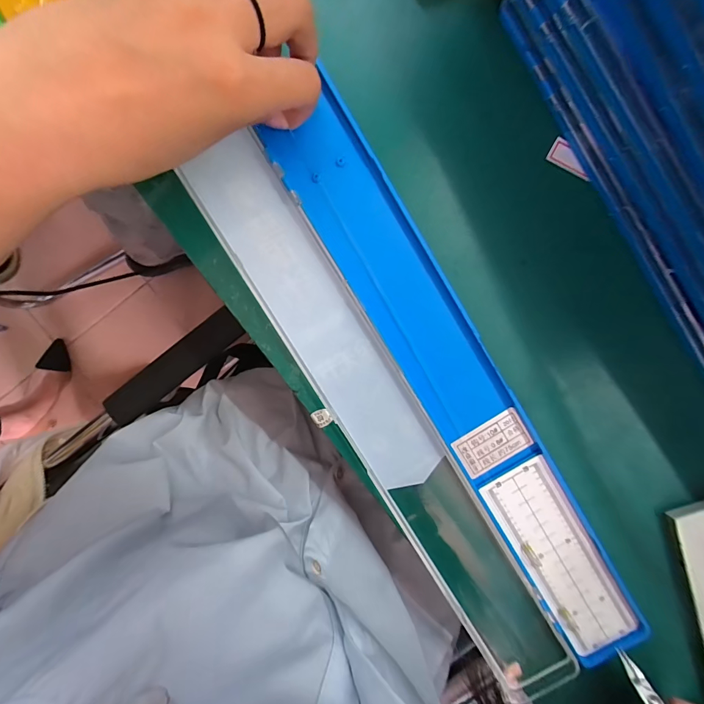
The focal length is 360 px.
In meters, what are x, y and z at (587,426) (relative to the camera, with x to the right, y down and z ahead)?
(0.165, 0.052, 0.256)

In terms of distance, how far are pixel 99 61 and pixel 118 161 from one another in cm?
3.5

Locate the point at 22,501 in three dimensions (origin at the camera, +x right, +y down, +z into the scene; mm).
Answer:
(-312, 141, 346)

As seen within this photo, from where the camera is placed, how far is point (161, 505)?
29.8 cm

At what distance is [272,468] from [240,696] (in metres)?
0.187

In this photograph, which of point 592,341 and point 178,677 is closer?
point 178,677

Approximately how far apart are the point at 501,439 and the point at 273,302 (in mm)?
179

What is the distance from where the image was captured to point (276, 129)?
223 mm

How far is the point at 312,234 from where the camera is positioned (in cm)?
23.2

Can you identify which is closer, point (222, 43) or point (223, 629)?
point (222, 43)

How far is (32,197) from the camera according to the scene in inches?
5.98

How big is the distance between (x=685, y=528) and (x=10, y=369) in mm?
1316

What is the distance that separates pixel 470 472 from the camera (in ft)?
0.819

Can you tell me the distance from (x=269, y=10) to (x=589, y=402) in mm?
288

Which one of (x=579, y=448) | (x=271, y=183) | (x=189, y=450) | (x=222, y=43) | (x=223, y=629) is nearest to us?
(x=222, y=43)

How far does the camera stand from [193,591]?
7.01 inches

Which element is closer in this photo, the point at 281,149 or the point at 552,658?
the point at 281,149

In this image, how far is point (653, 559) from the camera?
0.253m

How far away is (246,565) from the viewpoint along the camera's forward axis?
0.680ft

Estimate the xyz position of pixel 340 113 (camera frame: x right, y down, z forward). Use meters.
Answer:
(-0.007, -0.148, 0.226)

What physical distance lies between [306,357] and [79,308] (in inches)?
40.14

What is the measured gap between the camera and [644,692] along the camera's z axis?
23.6 cm

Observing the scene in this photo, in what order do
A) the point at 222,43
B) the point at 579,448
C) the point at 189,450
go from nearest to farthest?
the point at 222,43 < the point at 579,448 < the point at 189,450
